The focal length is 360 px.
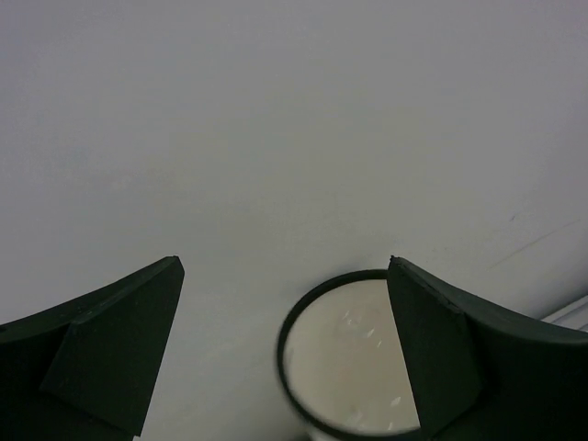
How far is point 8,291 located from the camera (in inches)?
12.11

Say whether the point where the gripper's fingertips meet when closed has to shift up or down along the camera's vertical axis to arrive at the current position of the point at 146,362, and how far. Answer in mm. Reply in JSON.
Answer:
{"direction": "down", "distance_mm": 28}

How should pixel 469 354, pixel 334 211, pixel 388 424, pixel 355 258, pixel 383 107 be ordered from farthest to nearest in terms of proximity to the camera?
1. pixel 355 258
2. pixel 334 211
3. pixel 383 107
4. pixel 388 424
5. pixel 469 354

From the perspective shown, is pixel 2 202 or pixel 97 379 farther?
pixel 2 202

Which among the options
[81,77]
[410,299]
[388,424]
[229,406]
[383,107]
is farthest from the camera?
[229,406]

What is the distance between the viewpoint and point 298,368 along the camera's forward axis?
363 mm

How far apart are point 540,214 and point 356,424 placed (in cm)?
39.3

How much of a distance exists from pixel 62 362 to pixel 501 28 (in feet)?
1.442

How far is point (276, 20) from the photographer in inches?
11.33

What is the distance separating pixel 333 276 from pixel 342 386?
0.118 m

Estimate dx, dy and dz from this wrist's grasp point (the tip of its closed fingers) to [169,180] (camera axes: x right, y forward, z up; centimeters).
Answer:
(-10.5, 16.4, 5.4)

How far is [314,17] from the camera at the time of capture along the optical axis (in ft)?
0.973

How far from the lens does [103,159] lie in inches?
11.36

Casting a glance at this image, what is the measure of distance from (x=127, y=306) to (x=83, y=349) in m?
0.021

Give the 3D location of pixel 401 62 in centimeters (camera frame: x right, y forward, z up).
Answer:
(9.9, 33.8, 14.9)

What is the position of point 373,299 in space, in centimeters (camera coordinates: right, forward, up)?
(8.6, 40.9, -9.0)

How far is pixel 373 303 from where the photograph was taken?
1.339ft

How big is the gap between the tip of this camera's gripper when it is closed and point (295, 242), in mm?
234

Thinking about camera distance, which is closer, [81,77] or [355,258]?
[81,77]

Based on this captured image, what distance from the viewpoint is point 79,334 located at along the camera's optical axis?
0.081 metres

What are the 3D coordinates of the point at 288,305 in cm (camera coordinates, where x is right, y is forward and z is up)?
(-1.0, 41.5, -9.7)

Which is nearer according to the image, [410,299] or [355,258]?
[410,299]

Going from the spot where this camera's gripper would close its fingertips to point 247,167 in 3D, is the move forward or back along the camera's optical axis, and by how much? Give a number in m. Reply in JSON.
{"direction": "forward", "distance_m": 0.182}

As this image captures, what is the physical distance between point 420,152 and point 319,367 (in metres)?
0.256

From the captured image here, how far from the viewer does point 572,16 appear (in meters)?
0.378

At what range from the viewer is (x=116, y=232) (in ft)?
1.039

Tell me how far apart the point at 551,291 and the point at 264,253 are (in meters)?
0.504
